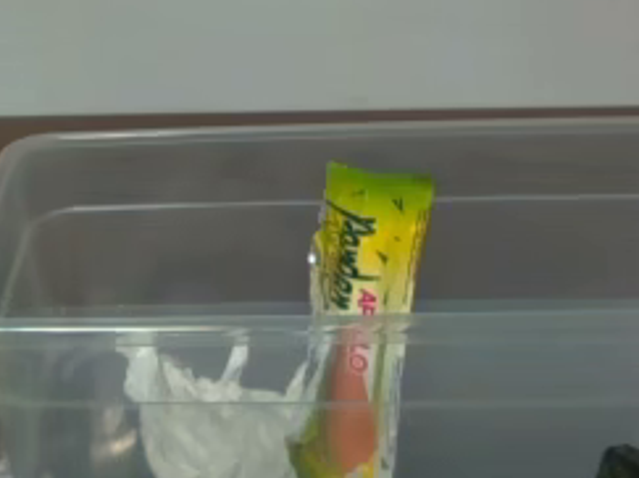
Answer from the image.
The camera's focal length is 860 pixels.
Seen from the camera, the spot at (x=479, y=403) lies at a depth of 26.5 centimetres.
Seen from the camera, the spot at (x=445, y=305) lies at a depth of 40.2 centimetres.
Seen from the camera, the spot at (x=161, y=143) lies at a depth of 33.5 centimetres.
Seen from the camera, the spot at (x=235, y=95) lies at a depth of 60.9 centimetres.
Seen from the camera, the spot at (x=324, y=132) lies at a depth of 34.6 centimetres.
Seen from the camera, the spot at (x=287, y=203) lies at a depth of 35.9 centimetres.
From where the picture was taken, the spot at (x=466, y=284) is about 39.6 centimetres away.
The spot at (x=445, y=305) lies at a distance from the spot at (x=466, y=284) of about 1.4 centimetres.
